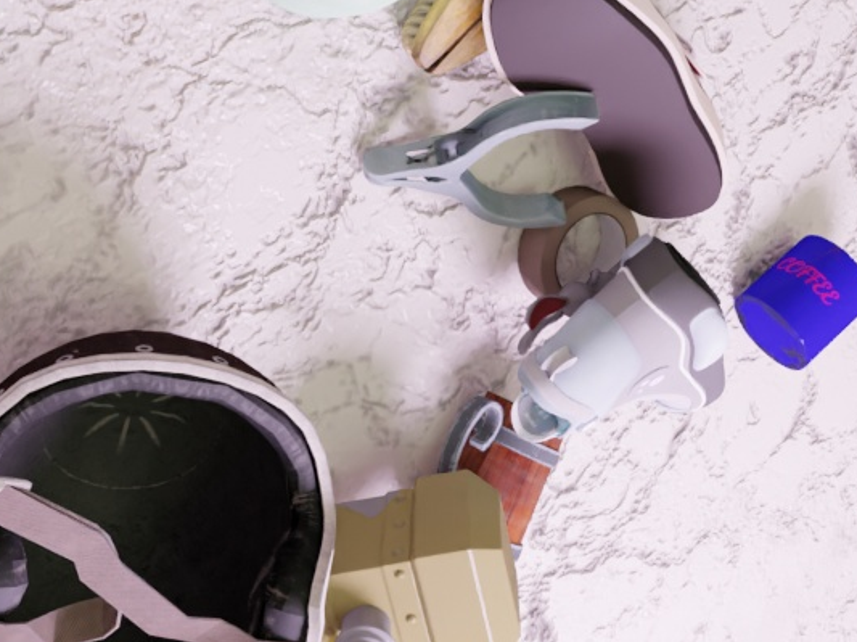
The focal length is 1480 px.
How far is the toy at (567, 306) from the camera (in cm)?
107.6
